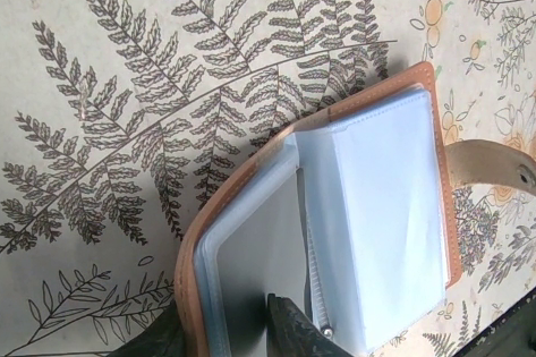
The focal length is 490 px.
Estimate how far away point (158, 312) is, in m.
0.151
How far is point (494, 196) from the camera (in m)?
0.287
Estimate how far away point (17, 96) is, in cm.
11.1
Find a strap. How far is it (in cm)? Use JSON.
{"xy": [487, 162], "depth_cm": 22.2}
